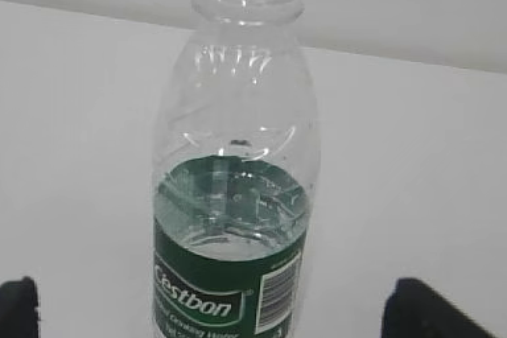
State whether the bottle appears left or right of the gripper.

My answer: right.

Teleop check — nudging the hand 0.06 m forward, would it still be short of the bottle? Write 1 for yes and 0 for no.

1

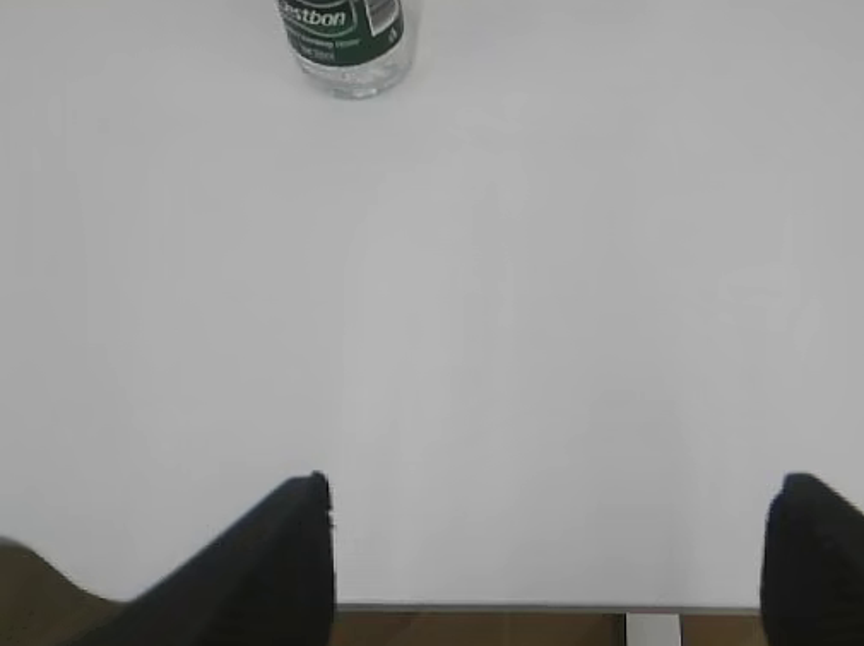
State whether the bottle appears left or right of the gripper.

My answer: left.

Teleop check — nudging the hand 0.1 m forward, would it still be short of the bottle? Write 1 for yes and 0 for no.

1

